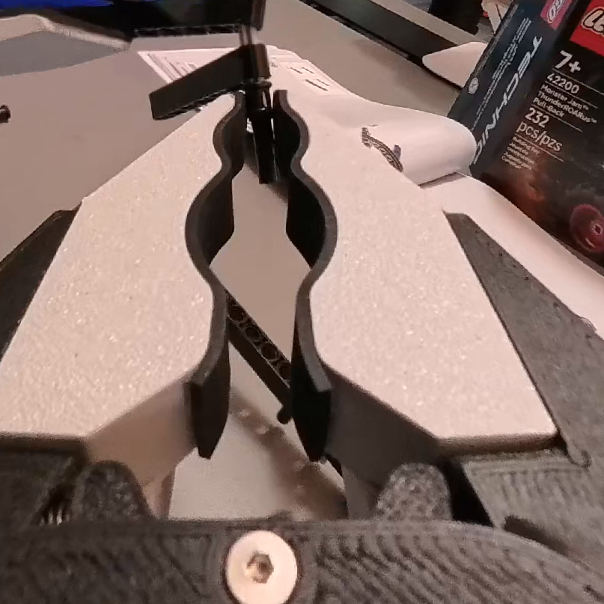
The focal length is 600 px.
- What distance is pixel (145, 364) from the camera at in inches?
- 2.9 in
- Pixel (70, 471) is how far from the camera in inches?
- 2.6 in
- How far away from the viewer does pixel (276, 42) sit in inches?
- 18.0 in
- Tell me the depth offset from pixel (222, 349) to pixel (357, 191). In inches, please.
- 0.8 in
